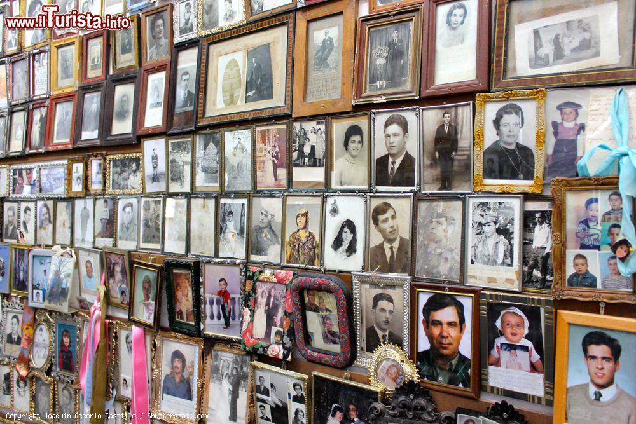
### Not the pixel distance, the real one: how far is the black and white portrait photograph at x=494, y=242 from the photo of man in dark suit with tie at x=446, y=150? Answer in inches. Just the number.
6.9

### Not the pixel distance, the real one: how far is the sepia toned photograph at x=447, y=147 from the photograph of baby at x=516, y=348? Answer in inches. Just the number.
13.5

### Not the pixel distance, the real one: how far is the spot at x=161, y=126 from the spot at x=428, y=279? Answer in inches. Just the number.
29.3

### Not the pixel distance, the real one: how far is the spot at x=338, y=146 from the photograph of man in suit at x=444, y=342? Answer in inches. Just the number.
15.8

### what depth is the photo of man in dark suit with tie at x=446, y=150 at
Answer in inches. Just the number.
43.2

